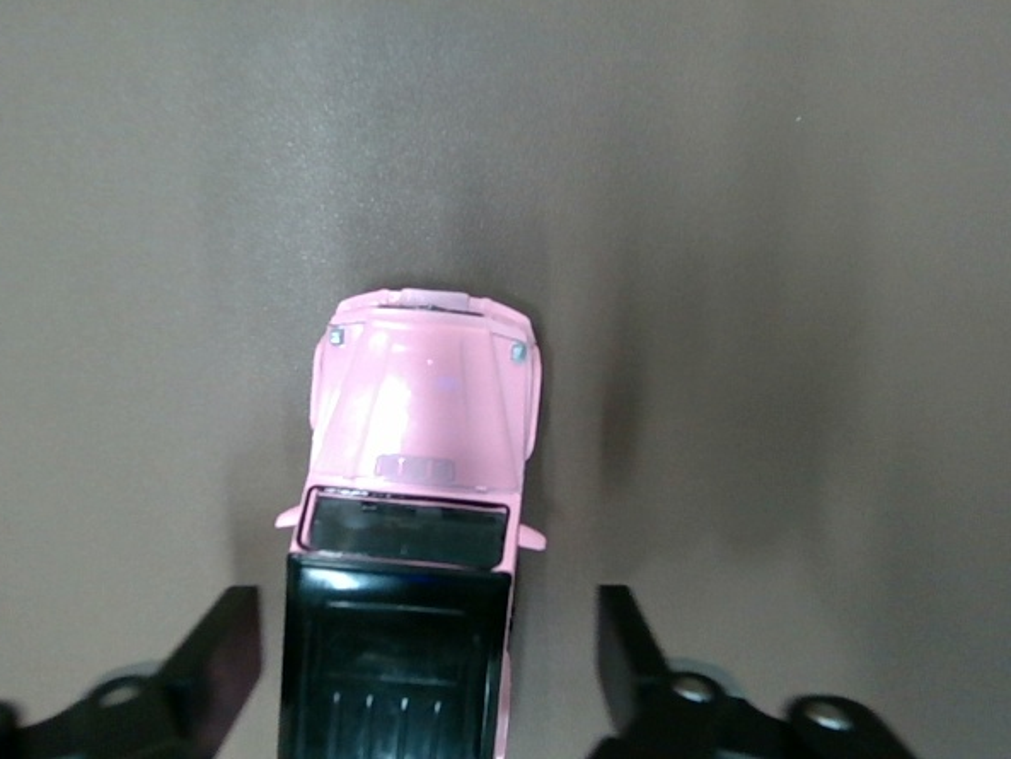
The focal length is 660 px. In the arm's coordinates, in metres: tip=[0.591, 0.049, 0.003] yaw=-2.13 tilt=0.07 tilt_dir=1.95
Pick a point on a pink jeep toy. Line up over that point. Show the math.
Pink jeep toy: pixel (425, 393)
Where the gripper would land: (429, 607)
Error right in the picture ~ 0.002 m
Error up in the picture ~ 0.058 m
Picture right, in the arm's axes = (cos(yaw), sin(yaw)) = (cos(-2.13), sin(-2.13)) = (-0.531, -0.848)
Picture up, in the arm's axes = (-sin(yaw), cos(yaw)) = (0.848, -0.531)
Move = error right * picture right + error up * picture up = 0.002 * (-0.531, -0.848) + 0.058 * (0.848, -0.531) = (0.048, -0.032) m
Goal = tip + move = (0.591, 0.049) + (0.048, -0.032) = (0.639, 0.017) m
Length of the move = sqrt(0.048**2 + (-0.032)**2) = 0.058 m
Lined up before the move (within 0.02 m)? 0.058 >= 0.02, so no
